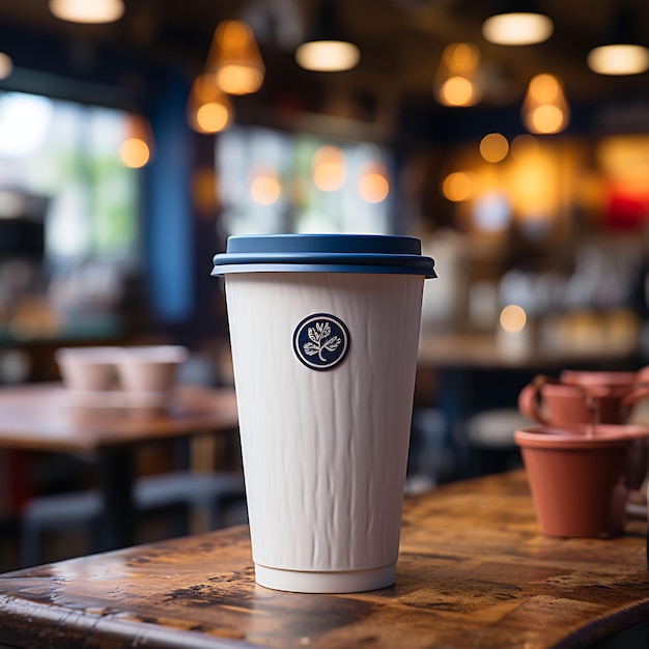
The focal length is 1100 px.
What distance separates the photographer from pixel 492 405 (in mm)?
5672

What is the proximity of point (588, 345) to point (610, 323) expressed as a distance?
467 mm

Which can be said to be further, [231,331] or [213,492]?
[213,492]

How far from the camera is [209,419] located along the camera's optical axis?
269cm

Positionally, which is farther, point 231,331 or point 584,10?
point 584,10

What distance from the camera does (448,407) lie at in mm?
5586

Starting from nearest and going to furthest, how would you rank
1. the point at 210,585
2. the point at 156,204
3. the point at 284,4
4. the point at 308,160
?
the point at 210,585 < the point at 284,4 < the point at 156,204 < the point at 308,160

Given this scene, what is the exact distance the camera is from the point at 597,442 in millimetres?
1079

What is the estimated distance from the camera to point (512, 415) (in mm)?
5355

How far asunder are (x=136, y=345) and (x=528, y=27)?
11.5ft

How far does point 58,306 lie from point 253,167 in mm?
2459

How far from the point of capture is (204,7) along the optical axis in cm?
772

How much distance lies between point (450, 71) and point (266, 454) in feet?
19.8

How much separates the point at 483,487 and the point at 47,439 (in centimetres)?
123

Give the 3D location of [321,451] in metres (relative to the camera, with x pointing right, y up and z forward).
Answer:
(0.00, -0.10, 0.87)

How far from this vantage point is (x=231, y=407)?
2.96 meters

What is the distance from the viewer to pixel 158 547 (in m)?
1.05

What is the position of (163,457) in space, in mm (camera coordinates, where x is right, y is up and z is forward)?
(-1024, -847, 6961)

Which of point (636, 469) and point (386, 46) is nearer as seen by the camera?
point (636, 469)

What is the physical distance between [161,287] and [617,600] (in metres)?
7.55

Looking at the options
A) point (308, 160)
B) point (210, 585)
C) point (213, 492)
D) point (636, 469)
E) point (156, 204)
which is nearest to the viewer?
point (210, 585)

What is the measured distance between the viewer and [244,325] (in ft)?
2.93

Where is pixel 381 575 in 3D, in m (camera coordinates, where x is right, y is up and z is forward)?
(0.05, -0.20, 0.89)
